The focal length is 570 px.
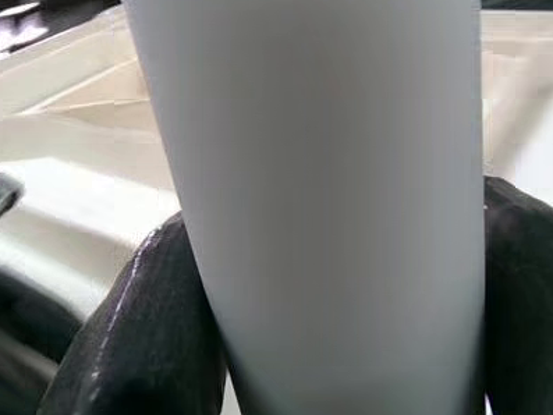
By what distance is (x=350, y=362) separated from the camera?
0.062 m

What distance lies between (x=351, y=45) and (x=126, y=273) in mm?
41

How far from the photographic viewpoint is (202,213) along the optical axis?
6.0 centimetres

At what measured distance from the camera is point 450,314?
0.062 m

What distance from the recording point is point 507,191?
0.248 feet

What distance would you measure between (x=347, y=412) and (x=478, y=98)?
0.038 m

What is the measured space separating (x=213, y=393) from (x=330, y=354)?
0.053ft

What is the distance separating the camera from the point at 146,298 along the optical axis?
6.5 centimetres

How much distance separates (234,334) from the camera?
66 millimetres

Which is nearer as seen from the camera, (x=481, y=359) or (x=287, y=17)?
(x=287, y=17)

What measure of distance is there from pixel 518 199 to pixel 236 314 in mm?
40

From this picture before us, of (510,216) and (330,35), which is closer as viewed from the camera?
(330,35)

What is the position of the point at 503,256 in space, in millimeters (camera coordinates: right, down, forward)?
(27, 6, 68)

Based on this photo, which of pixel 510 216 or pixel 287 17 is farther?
pixel 510 216

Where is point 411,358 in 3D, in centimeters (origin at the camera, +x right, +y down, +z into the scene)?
(1.5, 1.6, 6.2)

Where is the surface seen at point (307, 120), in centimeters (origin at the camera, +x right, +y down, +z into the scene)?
(0.3, -0.8, 5.2)

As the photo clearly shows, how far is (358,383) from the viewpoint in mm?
63

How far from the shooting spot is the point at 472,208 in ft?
0.195

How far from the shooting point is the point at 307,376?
6.4 centimetres

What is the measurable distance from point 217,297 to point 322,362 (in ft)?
0.044
